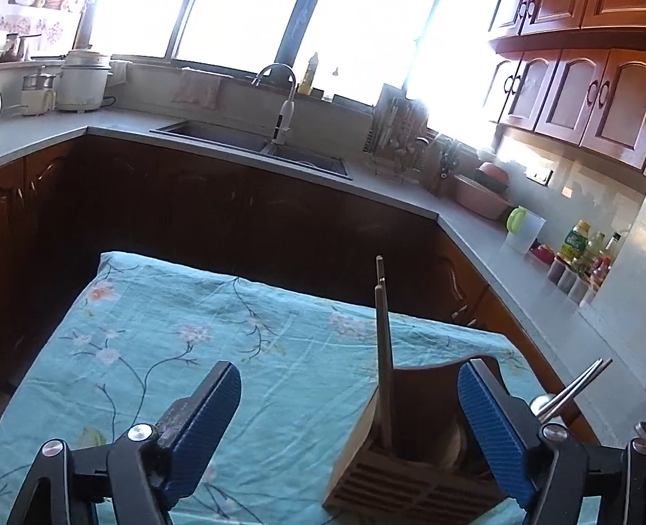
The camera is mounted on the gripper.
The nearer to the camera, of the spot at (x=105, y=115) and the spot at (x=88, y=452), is the spot at (x=88, y=452).
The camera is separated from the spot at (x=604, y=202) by 97.2 cm.
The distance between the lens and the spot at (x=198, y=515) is 21.9 cm.
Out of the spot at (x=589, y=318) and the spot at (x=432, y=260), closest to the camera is the spot at (x=589, y=318).
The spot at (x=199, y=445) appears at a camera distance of 8.0 cm.
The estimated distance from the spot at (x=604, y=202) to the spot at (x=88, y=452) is 148.6 cm.
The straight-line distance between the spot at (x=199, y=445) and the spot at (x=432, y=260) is 119.2 cm.
